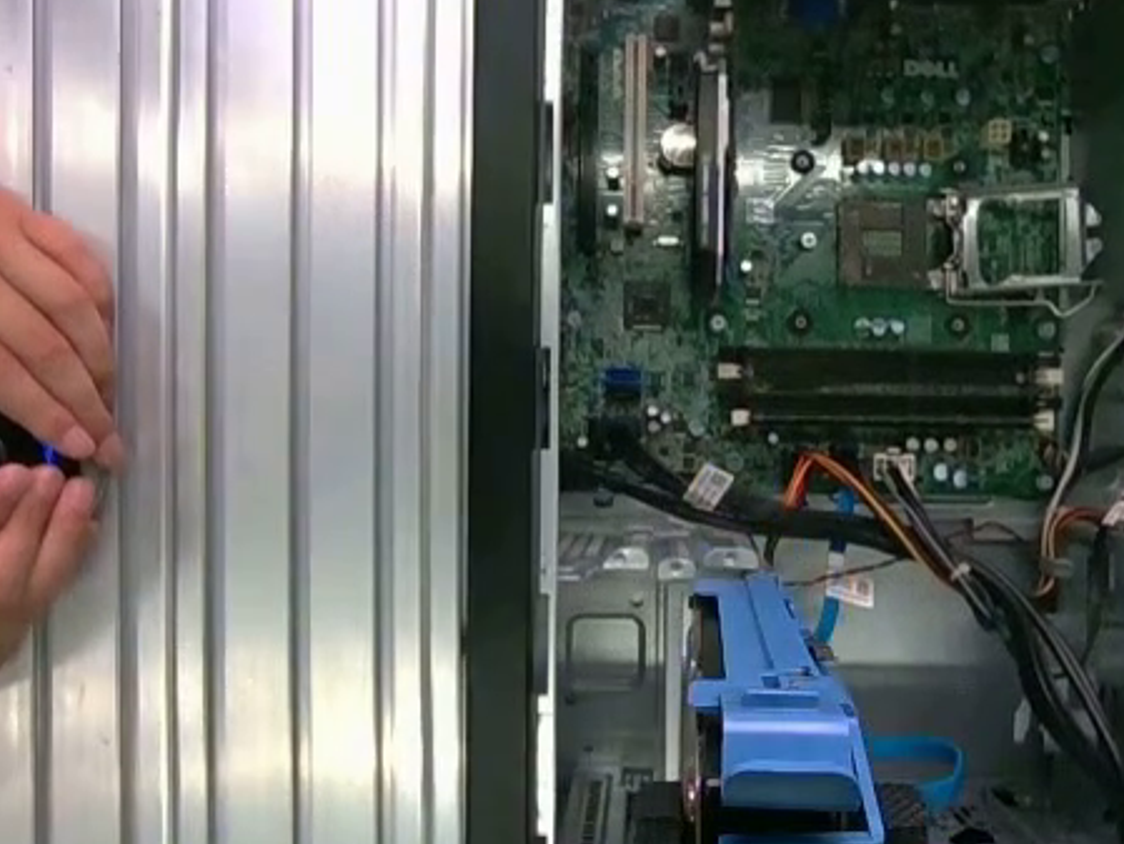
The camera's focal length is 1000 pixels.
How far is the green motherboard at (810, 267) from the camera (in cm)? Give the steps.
True size: about 19.9 cm
Endpoints: (802, 446), (822, 26)
Size in pixels = sqrt((822 - 802)^2 + (446 - 26)^2) = 420 px
Distance = focal length * true size / size in pixels = 1000 * 19.9 / 420 = 47.4 cm
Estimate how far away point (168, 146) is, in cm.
46.8
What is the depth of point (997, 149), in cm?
46.9
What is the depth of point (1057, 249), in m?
0.471
